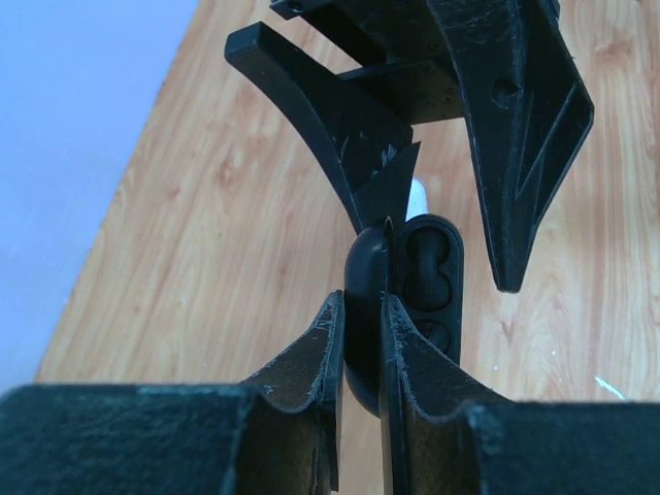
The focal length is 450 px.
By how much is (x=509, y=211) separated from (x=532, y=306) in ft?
0.976

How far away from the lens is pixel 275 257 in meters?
0.505

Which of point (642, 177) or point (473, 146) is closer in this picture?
point (473, 146)

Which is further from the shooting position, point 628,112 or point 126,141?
point 126,141

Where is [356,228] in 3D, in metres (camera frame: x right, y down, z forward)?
(0.012, -0.008, 0.197)

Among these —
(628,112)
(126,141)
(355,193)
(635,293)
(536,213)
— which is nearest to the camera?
(536,213)

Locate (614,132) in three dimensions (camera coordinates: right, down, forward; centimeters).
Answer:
(30.6, -12.4, 45.4)

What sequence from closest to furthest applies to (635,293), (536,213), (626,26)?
(536,213) → (635,293) → (626,26)

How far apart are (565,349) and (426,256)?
321mm

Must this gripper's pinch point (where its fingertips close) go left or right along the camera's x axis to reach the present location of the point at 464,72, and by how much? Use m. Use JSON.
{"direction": "right", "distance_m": 0.028}

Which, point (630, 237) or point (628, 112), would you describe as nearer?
point (630, 237)

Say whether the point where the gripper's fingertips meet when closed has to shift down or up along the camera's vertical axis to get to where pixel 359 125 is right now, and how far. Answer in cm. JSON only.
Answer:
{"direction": "up", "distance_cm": 7.0}

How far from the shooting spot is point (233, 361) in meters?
0.471

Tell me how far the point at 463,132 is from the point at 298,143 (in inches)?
7.85

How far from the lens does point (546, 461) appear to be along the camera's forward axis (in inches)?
1.19

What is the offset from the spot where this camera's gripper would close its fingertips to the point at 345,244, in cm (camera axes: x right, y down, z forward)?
(0.6, -2.2, 33.9)

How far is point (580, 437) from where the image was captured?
31 millimetres

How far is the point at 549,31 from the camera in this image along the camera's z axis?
12.9 centimetres

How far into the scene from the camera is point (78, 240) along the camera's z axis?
56.4 cm

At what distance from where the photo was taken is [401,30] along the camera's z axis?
0.501 feet

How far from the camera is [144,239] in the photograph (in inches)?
22.10

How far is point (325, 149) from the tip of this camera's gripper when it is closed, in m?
0.071

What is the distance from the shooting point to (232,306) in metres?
0.495

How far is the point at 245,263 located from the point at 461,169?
26.3 centimetres

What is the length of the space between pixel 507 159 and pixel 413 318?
60mm

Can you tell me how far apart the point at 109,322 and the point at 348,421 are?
30.0 cm

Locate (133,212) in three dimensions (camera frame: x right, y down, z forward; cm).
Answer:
(-24.6, -4.3, 58.3)
